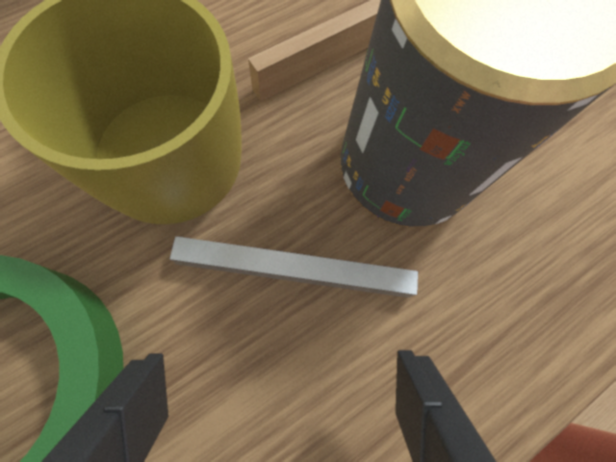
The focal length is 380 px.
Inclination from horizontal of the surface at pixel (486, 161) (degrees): 90°
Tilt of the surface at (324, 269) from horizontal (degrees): 0°
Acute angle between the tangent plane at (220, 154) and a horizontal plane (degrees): 88°
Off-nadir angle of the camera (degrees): 18°
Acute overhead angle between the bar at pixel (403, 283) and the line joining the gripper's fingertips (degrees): 8°
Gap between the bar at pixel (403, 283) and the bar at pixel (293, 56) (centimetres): 8.8 centimetres
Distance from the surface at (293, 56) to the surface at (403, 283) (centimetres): 12.9 centimetres
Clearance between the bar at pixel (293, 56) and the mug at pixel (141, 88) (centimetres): 1.9 centimetres
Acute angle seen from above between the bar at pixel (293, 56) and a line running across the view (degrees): 33°
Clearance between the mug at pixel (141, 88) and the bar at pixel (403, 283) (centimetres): 0.9 centimetres
